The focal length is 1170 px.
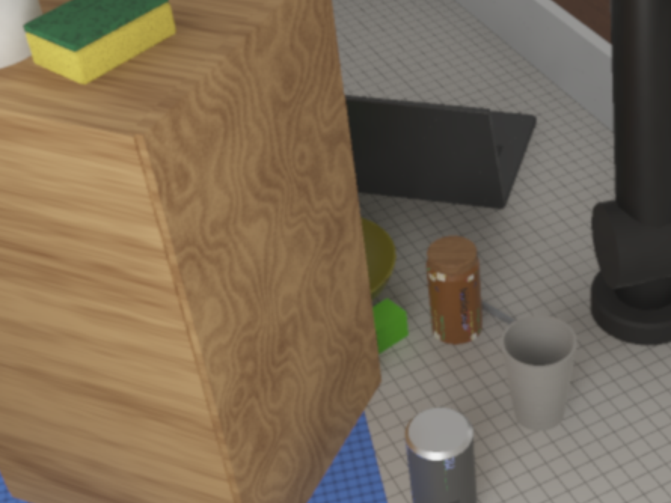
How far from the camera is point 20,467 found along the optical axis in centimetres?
122.6

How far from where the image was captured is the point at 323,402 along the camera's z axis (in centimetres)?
120.5

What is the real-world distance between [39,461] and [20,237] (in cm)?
32.4

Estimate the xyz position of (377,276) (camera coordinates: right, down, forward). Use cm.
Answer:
(5.3, 3.1, 146.1)

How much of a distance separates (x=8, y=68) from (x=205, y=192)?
0.177 meters

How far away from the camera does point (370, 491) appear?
4.006 ft

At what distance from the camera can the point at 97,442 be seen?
112.2 centimetres

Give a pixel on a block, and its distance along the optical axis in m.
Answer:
(389, 324), 1.365 m

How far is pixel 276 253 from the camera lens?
41.11 inches

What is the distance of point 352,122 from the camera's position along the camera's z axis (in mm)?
1489

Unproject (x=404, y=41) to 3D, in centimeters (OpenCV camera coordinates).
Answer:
(11.6, -35.0, 194.6)

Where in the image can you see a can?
(442,470)

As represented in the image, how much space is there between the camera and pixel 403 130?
1.472 m

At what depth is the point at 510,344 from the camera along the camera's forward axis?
48.76 inches
